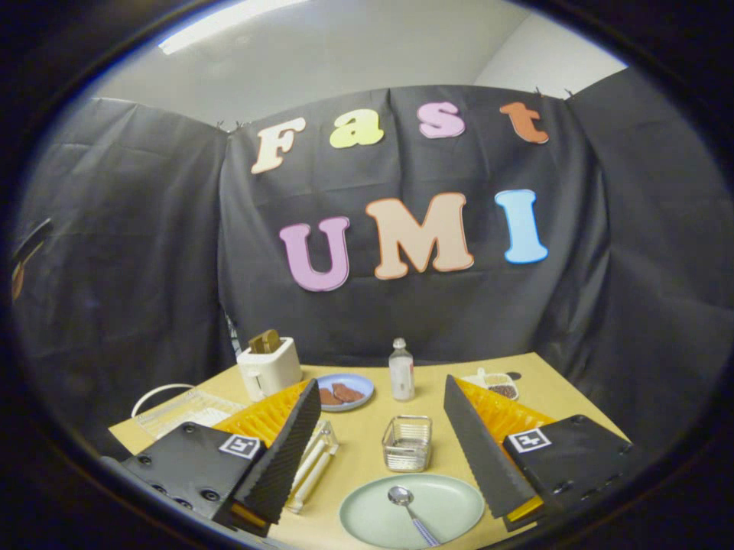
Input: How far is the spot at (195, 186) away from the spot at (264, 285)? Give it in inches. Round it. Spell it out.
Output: thirty-one inches
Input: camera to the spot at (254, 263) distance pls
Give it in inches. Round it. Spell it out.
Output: forty-two inches
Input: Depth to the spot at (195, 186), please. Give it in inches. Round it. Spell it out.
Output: forty-one inches
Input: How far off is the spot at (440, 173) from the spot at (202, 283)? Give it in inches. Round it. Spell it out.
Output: forty-nine inches
